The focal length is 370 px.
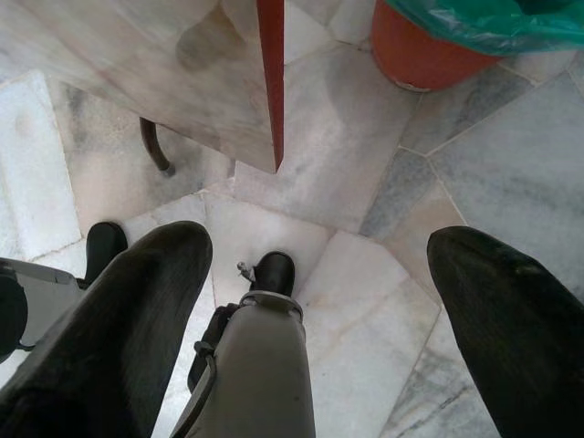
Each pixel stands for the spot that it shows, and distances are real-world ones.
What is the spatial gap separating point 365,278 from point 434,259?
1.778 ft

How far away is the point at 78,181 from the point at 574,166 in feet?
2.759

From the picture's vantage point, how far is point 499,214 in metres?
0.612

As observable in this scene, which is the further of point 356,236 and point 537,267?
point 356,236

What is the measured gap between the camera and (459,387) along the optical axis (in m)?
0.629

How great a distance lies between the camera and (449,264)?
0.090m

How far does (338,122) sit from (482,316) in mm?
567

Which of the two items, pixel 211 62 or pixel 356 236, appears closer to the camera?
pixel 211 62

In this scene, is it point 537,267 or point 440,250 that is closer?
point 537,267

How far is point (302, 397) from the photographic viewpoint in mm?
180

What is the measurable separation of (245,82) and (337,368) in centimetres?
57.9

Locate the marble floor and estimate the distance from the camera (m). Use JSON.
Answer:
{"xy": [365, 182], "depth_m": 0.617}

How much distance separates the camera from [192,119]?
0.282 m

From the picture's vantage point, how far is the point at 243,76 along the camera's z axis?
0.529ft

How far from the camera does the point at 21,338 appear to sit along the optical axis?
337mm

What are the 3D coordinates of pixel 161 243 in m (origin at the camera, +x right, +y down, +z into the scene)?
(-0.029, 0.006, 0.082)

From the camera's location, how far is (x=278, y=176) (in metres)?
0.621

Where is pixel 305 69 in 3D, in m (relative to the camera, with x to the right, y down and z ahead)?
(0.024, -0.245, 0.613)
